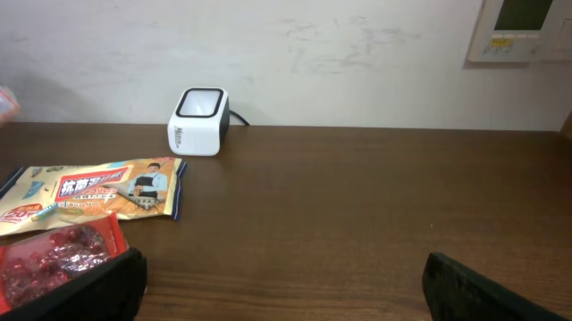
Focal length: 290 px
If the photo were rotated 90 degrees clockwise, which would be further left: the white barcode scanner or the red snack packet at column 45, row 259?
(A) the white barcode scanner (B) the red snack packet
(B)
If you traced a finger across the picture starting from its left side, would it hit the red snack packet at column 45, row 259 after the white barcode scanner?
(A) no (B) yes
(A)
Quick one: tapping the red snack packet at column 45, row 259 to move it farther from the white barcode scanner. right or left side, as seen in the image?
(A) left (B) right
(B)
Towing the white barcode scanner and the red snack packet at column 45, row 259 away from the lens together, is the red snack packet at column 45, row 259 the trailing one?
(A) no (B) yes
(B)
